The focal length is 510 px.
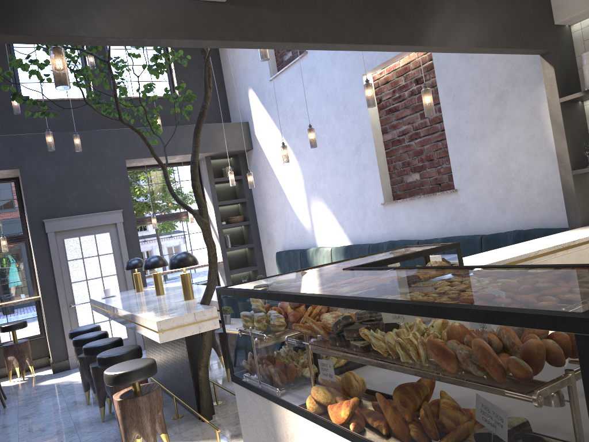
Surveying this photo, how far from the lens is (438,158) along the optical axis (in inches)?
219

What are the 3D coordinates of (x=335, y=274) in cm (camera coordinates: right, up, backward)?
(18, -21, -219)

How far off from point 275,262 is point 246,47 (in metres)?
6.58

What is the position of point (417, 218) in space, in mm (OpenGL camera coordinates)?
(1397, 78, -5774)

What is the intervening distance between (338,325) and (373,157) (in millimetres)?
4963

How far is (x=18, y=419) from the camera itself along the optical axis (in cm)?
538

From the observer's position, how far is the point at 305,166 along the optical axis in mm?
7722

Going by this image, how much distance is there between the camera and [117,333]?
25.7 ft

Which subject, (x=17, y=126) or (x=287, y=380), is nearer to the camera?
(x=287, y=380)

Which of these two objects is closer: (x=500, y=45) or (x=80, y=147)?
(x=500, y=45)

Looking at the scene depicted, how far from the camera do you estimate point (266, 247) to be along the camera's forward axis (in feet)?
30.6

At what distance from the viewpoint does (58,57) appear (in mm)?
2722

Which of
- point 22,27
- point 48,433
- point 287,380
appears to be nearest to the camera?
point 287,380

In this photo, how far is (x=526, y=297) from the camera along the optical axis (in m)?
1.10

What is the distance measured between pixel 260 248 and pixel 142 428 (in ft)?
19.7

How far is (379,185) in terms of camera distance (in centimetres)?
626

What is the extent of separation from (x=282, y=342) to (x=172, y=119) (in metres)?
8.05

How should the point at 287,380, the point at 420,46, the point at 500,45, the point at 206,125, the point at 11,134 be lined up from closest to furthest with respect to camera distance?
the point at 287,380, the point at 420,46, the point at 500,45, the point at 11,134, the point at 206,125

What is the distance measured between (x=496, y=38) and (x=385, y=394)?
9.89 feet

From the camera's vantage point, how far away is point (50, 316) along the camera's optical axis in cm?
740

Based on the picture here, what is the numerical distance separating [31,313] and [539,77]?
25.1 ft

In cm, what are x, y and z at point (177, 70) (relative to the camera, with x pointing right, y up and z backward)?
(-216, 286, -940)

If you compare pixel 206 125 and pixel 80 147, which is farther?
pixel 206 125
